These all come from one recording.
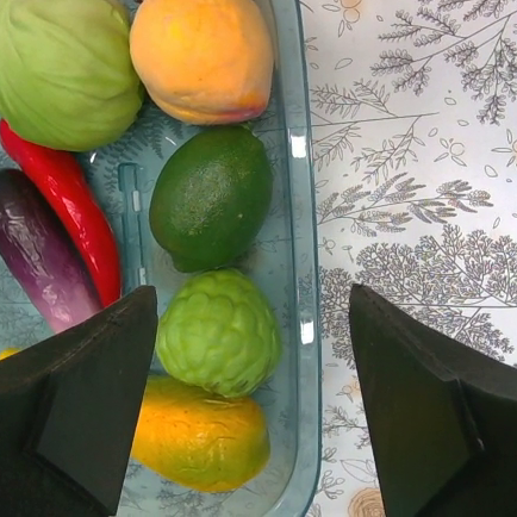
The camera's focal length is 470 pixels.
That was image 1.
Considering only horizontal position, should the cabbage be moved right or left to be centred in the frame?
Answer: right
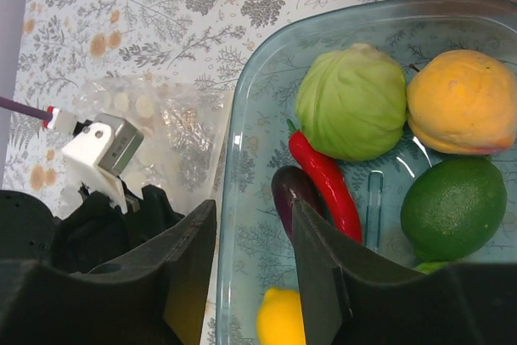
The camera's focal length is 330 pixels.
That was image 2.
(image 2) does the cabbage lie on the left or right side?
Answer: right
